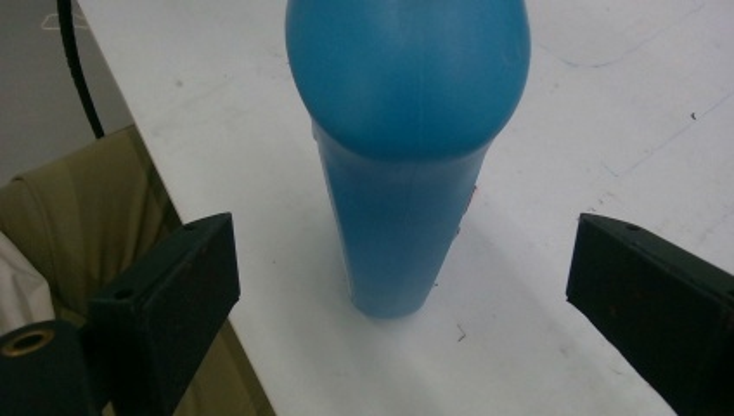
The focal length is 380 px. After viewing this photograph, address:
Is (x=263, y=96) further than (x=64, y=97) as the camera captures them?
No

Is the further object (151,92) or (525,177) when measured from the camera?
(151,92)

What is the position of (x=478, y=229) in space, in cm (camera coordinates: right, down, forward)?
(7.0, 1.3, 23.3)

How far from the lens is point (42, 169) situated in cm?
39.6

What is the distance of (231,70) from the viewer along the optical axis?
29.5 centimetres

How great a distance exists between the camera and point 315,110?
7.5cm

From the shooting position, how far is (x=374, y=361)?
20.0 centimetres

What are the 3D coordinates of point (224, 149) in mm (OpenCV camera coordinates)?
(-98, -41, 261)

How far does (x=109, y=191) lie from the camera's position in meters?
0.403

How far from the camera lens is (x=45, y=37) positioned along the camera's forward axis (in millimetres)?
1272

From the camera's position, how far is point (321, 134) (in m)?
0.080

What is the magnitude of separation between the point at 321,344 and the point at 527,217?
147mm

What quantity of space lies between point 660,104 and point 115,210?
1.674ft

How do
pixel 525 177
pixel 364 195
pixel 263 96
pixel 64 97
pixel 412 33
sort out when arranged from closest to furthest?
1. pixel 412 33
2. pixel 364 195
3. pixel 525 177
4. pixel 263 96
5. pixel 64 97

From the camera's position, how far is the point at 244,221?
0.778 ft

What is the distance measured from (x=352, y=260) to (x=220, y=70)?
0.231 meters

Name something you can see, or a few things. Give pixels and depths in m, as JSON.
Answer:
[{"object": "bottle", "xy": [402, 165], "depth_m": 0.075}]

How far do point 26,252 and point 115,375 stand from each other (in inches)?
15.49
